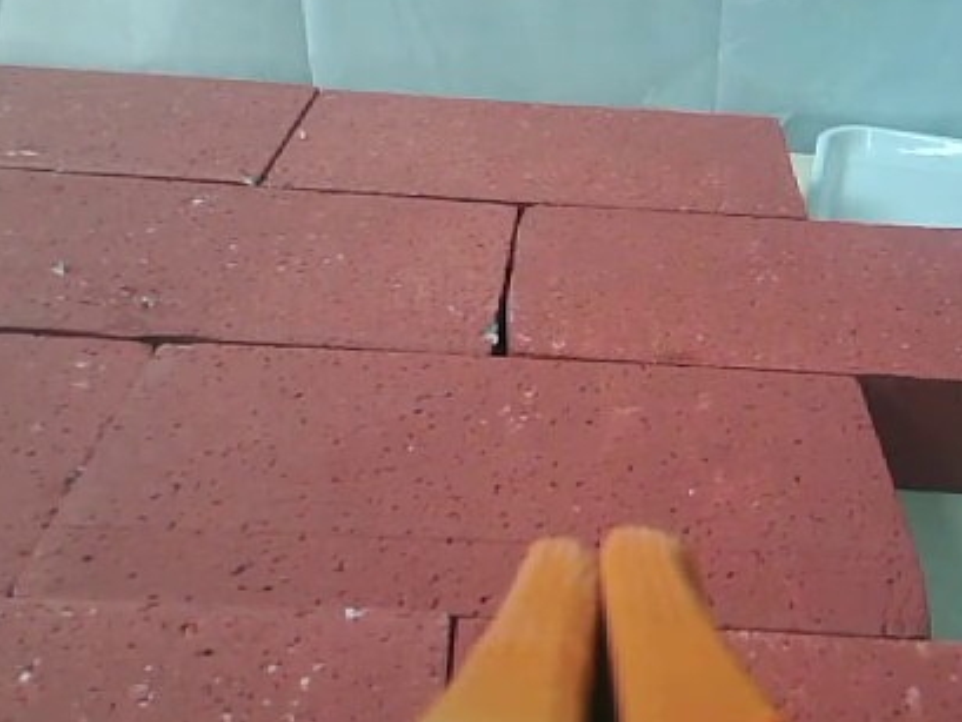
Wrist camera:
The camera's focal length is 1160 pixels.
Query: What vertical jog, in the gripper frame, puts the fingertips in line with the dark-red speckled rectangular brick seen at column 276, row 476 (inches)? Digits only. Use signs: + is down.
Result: +3.5
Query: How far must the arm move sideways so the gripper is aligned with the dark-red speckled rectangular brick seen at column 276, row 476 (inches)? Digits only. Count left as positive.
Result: +3.7
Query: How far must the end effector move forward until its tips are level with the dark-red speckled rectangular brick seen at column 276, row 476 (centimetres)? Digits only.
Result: 19.8
